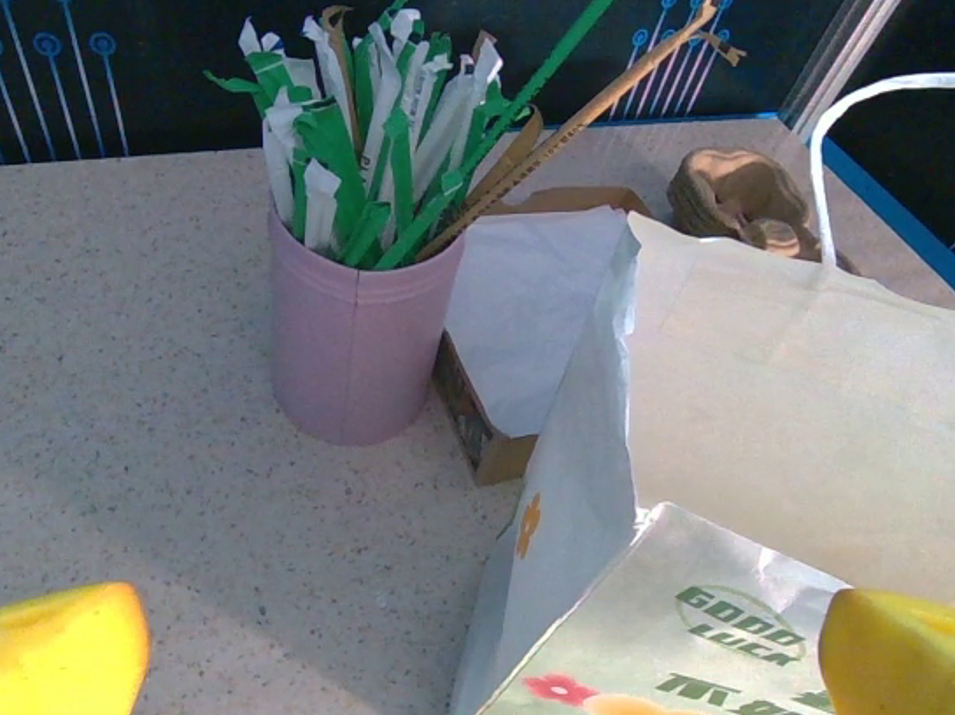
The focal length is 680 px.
Query: Does a move to the right take the gripper away from the pink cup? (Y/N)
Result: Y
Query: Tell me: right or left, which direction moves the gripper toward the bag at 777,431?
Result: right
